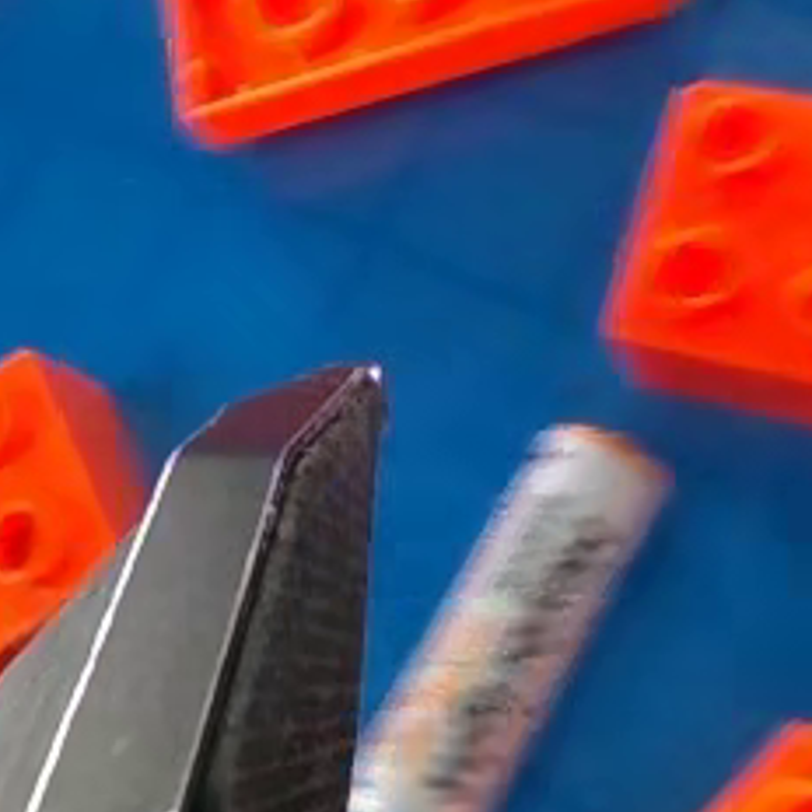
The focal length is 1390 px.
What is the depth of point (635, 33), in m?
0.17
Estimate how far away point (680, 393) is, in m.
0.15
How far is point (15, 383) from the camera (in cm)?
15.5
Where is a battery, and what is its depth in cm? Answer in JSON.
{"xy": [463, 712], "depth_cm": 13.9}
